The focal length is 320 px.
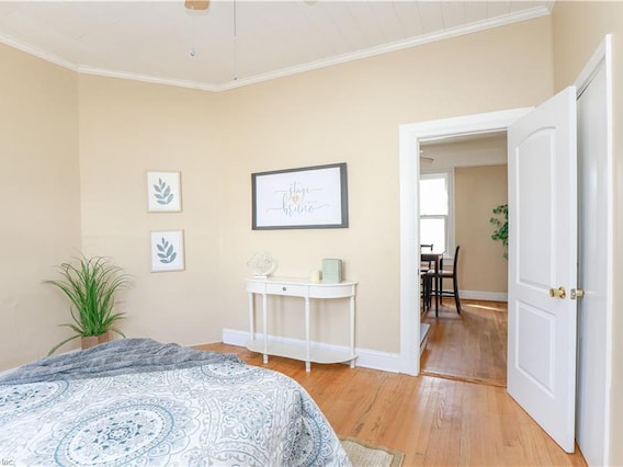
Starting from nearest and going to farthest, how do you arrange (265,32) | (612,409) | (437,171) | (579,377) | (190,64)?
(612,409), (579,377), (265,32), (190,64), (437,171)

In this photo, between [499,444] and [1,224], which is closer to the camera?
[499,444]

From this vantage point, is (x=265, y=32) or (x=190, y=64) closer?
(x=265, y=32)

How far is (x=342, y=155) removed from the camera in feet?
9.56

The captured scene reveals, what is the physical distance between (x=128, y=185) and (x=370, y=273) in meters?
2.50

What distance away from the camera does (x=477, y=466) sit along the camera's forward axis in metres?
1.61

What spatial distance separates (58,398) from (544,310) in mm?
2423

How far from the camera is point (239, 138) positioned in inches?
136

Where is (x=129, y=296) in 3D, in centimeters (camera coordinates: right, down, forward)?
(-179, 62, 327)

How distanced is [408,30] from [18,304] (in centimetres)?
383

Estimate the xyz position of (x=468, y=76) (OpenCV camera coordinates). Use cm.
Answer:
(121, -121, 243)

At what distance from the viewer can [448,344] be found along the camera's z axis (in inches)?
132

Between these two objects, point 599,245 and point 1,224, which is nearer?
point 599,245

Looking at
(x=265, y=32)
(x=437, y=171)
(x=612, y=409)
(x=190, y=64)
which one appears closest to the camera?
(x=612, y=409)

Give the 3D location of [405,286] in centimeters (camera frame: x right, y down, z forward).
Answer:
(78, 44, 265)

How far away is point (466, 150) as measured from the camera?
5.10 m

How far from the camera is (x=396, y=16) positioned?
2345 mm

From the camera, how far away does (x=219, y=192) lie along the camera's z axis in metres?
3.54

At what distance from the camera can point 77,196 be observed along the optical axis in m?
3.15

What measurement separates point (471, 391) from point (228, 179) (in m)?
2.97

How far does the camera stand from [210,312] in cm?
355

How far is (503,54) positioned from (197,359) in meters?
2.86

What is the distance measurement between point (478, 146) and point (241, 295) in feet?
14.0
